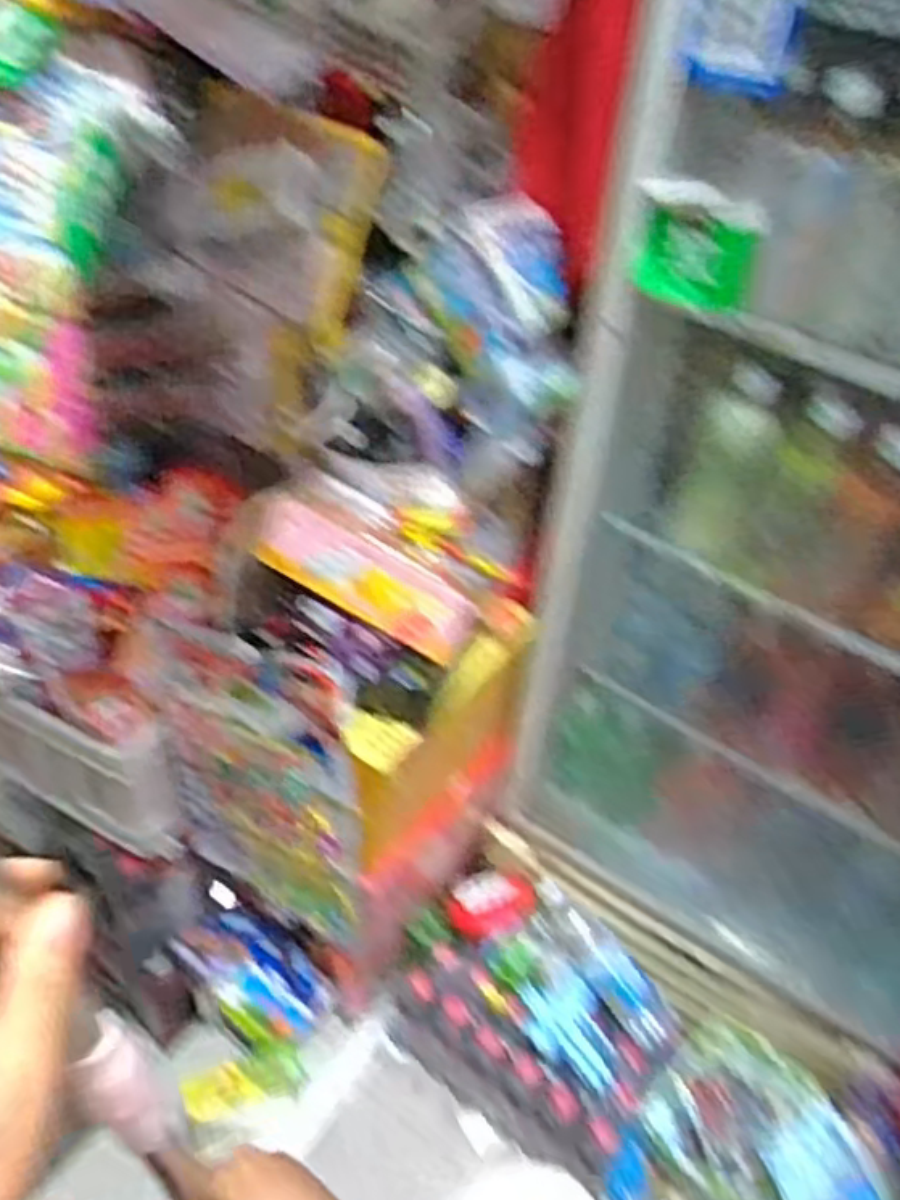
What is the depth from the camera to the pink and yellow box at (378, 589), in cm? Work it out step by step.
Edge pixels: (262, 518), (468, 637)
Actual span across the view ≈ 25.2 cm
Span in the image = √((468 − 262)² + (637 − 518)²) = 238 px
Focal length ≈ 1000 px
Depth = focal length × actual span ÷ span in the image = 1000 × 25.2 ÷ 238 = 105.9 cm
